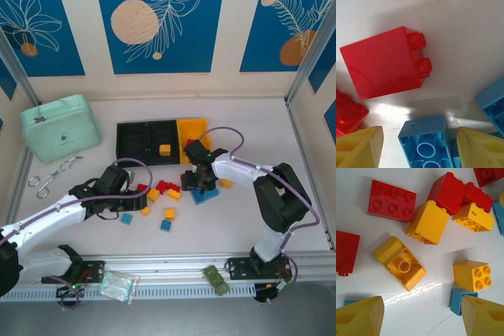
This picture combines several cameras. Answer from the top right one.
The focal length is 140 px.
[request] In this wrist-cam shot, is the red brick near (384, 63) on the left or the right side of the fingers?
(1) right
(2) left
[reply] (2) left
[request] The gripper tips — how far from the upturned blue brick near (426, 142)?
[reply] 7 mm
